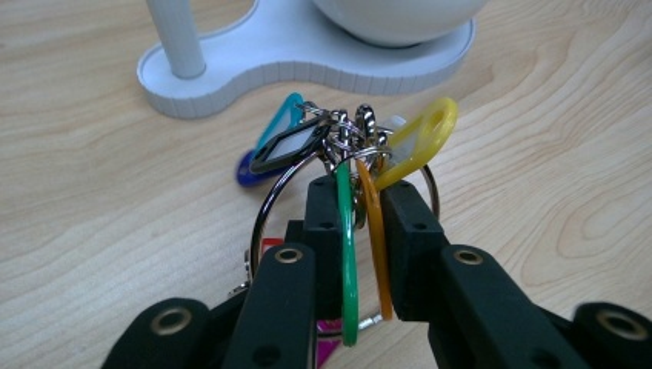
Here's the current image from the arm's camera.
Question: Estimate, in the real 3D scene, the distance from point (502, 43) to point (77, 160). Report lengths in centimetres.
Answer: ~30.9 centimetres.

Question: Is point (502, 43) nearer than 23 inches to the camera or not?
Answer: Yes.

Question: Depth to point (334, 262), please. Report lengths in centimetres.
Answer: ~7.8 centimetres.

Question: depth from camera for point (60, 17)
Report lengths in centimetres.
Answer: ~23.4 centimetres.

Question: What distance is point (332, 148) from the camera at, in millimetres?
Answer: ~122 millimetres.

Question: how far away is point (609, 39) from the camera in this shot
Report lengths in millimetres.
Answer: ~290 millimetres.

